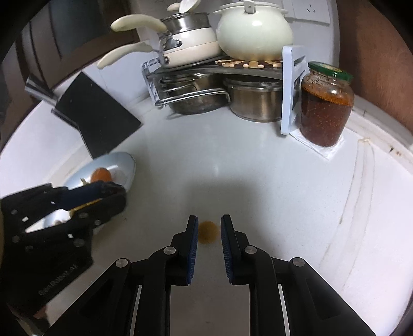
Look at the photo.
> distance from camera to the counter seen at (x=232, y=168)?
1) 0.49 m 2) 0.13 m 3) 0.07 m 4) 0.25 m
4) 0.25 m
> distance from camera to the spot at pixel (x=230, y=239)?
1) 0.09 m 2) 0.29 m 3) 0.16 m
1) 0.09 m
> distance from camera to the spot at pixel (x=180, y=121)?
1) 0.21 m 2) 0.38 m 3) 0.06 m 4) 0.12 m
2) 0.38 m
> distance from camera to the spot at pixel (x=269, y=263)?
1) 0.06 m 2) 0.09 m 3) 0.21 m 4) 0.14 m
1) 0.06 m
